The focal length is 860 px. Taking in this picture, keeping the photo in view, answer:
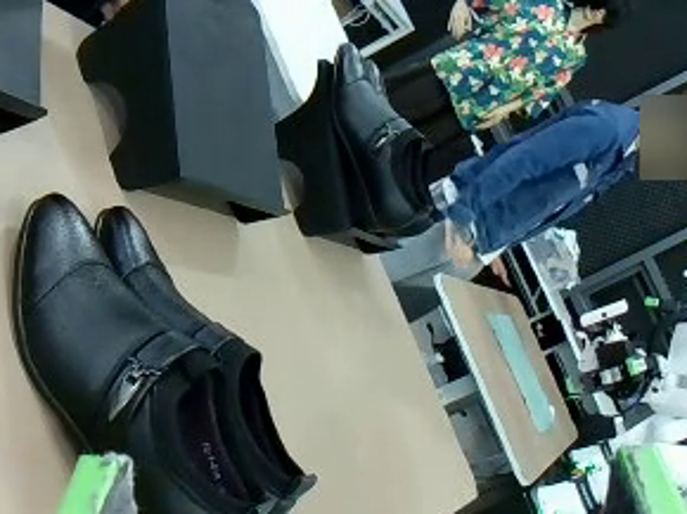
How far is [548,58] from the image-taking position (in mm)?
3509

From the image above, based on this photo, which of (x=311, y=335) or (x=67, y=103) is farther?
(x=311, y=335)

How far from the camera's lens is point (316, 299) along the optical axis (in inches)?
41.82

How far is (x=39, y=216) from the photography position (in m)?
0.57

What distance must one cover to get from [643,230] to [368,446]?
4368 millimetres

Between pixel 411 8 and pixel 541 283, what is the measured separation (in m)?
2.27

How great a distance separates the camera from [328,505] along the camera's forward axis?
0.82 m

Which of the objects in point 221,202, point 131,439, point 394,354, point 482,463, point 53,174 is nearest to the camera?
point 131,439

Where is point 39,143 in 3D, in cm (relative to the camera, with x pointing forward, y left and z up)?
(65.7, 24.5, 9.0)

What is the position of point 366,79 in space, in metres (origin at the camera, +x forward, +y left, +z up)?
(1.193, -0.031, 0.250)

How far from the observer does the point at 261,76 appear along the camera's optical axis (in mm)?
917

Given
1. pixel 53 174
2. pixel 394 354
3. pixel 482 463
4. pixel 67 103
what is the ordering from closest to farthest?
pixel 53 174
pixel 67 103
pixel 394 354
pixel 482 463

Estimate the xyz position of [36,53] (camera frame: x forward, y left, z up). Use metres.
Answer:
(0.567, 0.217, 0.142)

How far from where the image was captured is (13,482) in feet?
1.55

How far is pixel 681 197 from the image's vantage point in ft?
16.04

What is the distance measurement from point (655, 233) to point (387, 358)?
4161 millimetres

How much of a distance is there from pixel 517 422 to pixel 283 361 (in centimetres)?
152.7

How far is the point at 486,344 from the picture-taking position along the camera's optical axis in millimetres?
2391

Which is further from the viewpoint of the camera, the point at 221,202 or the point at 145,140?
the point at 221,202

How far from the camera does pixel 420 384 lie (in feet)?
4.19

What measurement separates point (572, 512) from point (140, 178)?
5.952 feet

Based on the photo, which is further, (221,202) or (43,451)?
(221,202)

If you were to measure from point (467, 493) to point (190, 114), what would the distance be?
752 mm
